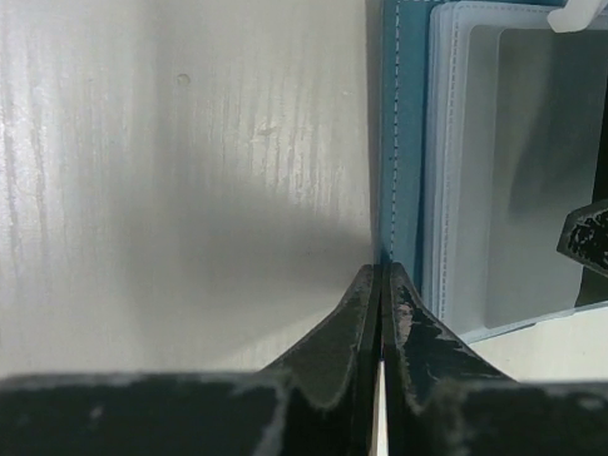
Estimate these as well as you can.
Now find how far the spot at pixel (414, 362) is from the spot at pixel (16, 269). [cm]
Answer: 8.9
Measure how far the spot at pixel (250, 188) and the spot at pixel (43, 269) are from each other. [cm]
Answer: 4.7
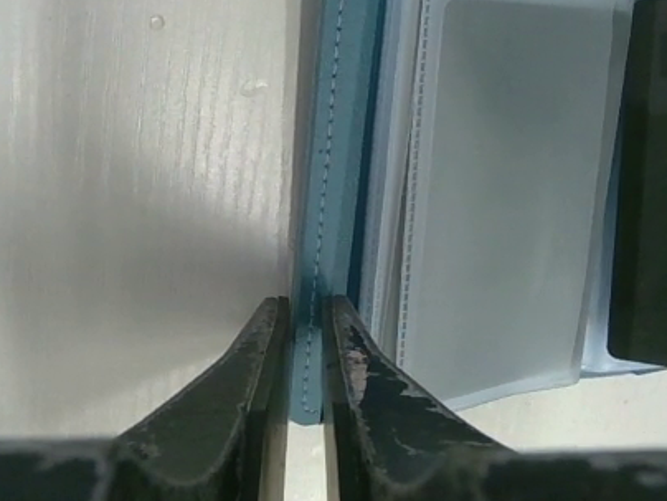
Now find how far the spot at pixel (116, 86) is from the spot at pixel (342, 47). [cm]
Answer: 4.3
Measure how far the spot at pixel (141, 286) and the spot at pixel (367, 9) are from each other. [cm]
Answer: 6.9
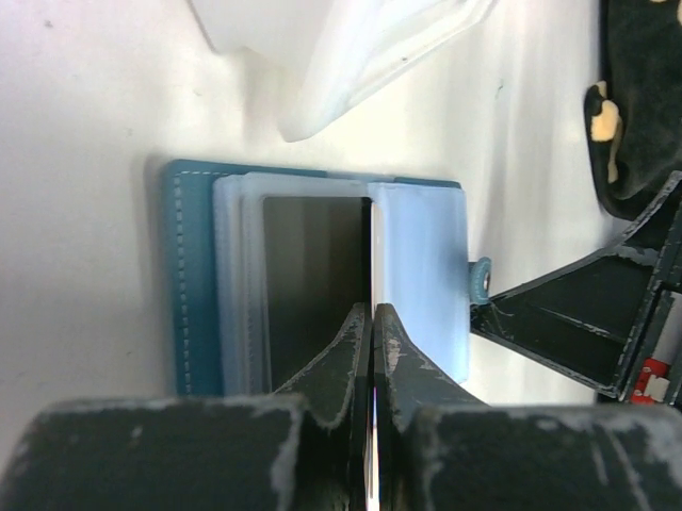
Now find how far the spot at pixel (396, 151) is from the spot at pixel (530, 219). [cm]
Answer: 16.8
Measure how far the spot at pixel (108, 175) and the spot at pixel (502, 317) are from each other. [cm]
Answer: 18.1
